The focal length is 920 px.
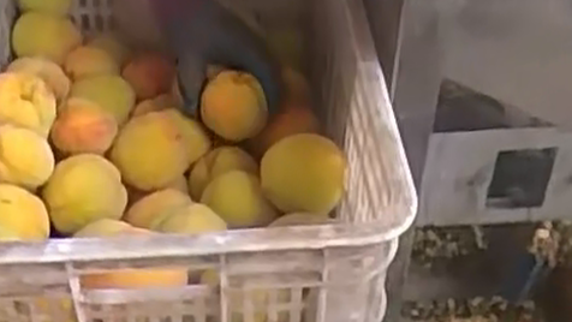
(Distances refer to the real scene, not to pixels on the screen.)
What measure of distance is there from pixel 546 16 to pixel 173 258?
0.341 metres

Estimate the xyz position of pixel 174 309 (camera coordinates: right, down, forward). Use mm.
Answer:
(-78, 104, 639)

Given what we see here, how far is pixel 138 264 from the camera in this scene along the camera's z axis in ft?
1.921

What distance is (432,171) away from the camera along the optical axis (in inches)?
33.32

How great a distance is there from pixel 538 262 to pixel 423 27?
1.617 feet

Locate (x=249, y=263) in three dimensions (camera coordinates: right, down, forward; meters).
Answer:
(-0.024, 0.066, 0.593)

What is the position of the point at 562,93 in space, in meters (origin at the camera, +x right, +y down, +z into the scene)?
(0.227, -0.056, 0.796)

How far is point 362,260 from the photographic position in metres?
0.611

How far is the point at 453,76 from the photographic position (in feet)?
2.512

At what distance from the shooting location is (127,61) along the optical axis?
0.991 meters

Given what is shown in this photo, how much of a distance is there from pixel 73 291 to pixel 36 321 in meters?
0.059

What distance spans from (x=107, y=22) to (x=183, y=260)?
516 mm

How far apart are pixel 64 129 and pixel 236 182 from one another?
0.157 metres

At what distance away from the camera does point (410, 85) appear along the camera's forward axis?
77.0 cm

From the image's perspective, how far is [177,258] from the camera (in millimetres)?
588

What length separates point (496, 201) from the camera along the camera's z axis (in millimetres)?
896

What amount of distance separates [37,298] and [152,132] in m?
0.226

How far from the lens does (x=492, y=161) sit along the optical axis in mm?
853
